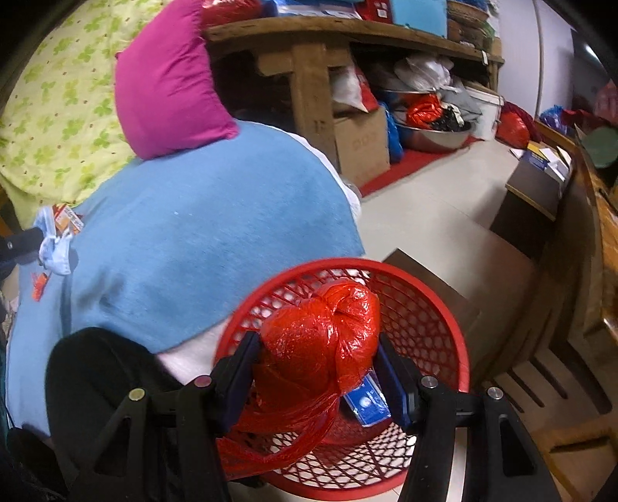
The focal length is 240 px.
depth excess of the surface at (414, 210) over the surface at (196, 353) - 22.4 inches
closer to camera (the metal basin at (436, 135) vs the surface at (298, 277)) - the surface at (298, 277)
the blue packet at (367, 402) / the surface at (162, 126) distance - 21.9 inches
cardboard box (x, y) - (359, 146)
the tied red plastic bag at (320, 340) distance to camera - 3.8 inches
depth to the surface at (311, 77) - 17.4 inches
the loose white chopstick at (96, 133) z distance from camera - no loose white chopstick in view
